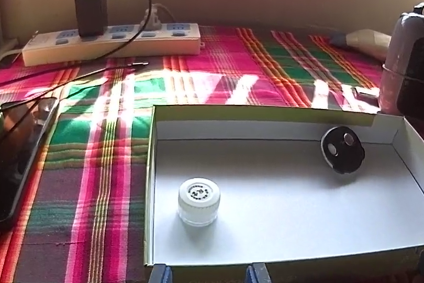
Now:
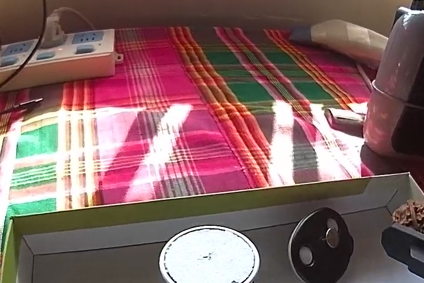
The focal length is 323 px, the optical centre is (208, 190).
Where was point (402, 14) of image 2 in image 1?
[402, 16]
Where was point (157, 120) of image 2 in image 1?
[235, 81]
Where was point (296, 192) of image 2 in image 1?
[325, 114]
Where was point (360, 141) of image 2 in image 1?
[376, 109]
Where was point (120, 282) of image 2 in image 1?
[216, 156]
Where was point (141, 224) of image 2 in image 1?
[229, 121]
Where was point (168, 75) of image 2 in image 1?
[239, 58]
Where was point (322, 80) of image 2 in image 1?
[352, 72]
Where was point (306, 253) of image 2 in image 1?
[332, 147]
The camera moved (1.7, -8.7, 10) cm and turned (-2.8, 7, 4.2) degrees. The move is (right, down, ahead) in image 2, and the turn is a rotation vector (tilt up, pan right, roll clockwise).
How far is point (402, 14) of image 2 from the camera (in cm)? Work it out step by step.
In image 1: (402, 16)
Lens distortion: too large to triangulate
Depth by eye ≈ 18.7 cm
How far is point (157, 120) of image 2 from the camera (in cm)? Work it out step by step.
In image 1: (235, 81)
Lens distortion: too large to triangulate
Depth by eye ≈ 24.4 cm
